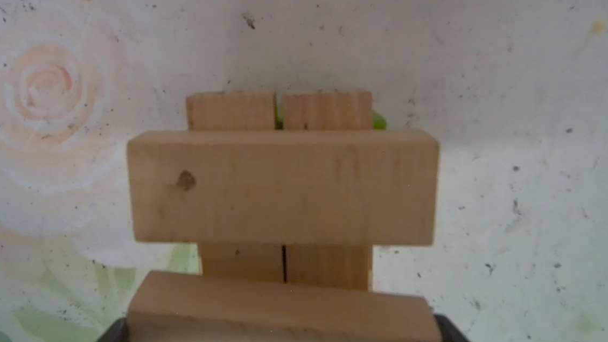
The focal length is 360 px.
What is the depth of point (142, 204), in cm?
9.1
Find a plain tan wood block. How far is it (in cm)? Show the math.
Position in the image: (346, 188)
Edges: (130, 187), (435, 187)
Apparent size = 435 - 130 = 305 px
Real size ≈ 7.5 cm
Depth = focal length × real size / apparent size = 360 × 7.5 / 305 = 8.9 cm
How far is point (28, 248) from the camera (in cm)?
16.2
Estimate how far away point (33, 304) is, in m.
0.167
